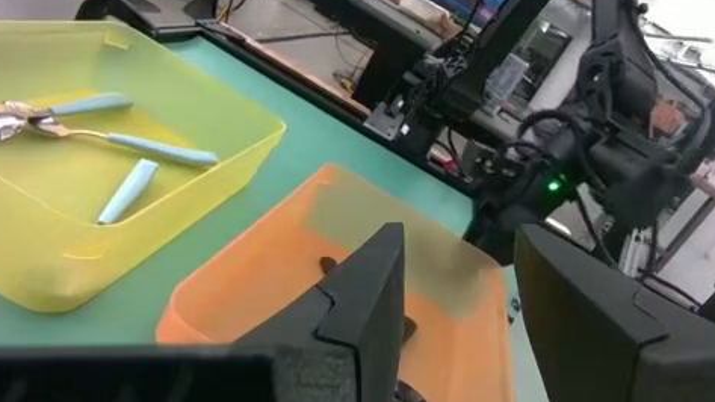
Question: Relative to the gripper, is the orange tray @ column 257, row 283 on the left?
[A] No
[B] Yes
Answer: B

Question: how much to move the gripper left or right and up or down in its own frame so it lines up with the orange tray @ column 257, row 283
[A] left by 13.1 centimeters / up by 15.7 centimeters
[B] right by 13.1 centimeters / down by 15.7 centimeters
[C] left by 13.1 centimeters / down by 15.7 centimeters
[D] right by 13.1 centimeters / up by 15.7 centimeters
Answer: C

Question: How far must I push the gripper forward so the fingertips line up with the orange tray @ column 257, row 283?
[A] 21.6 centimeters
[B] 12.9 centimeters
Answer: A

